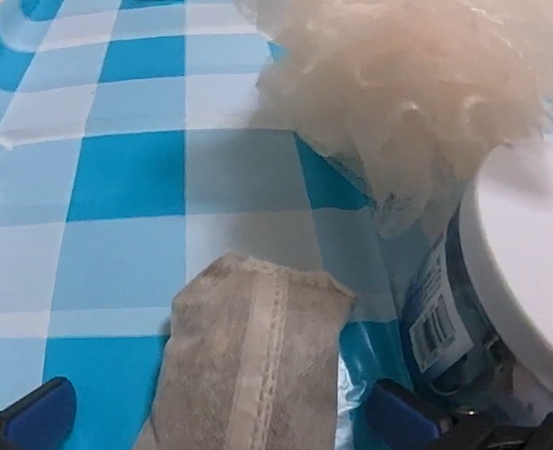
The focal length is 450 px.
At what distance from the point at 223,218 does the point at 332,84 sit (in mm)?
77

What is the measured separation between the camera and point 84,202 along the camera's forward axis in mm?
190

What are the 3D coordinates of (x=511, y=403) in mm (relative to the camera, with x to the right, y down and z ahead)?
(76, 53, 120)

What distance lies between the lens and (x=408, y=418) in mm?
107

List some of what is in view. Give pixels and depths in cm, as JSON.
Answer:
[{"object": "glossy tablecloth", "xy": [84, 160], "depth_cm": 20.7}]

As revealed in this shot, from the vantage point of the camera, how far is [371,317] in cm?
16.9

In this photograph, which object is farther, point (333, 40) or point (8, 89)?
point (8, 89)

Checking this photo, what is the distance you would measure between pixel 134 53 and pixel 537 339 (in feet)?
0.901

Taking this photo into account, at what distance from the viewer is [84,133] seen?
0.220 metres

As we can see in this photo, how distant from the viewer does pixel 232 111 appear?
0.239 metres

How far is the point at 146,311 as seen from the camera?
0.528 feet

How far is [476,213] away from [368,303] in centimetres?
6.9

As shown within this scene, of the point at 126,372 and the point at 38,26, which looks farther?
the point at 38,26

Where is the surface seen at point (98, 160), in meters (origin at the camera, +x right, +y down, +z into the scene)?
(-0.086, -0.033, 0.207)

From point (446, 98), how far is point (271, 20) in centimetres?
6.8

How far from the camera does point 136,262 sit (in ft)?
0.570

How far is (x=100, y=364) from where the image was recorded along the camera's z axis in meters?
0.146

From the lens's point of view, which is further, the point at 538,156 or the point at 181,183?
the point at 181,183
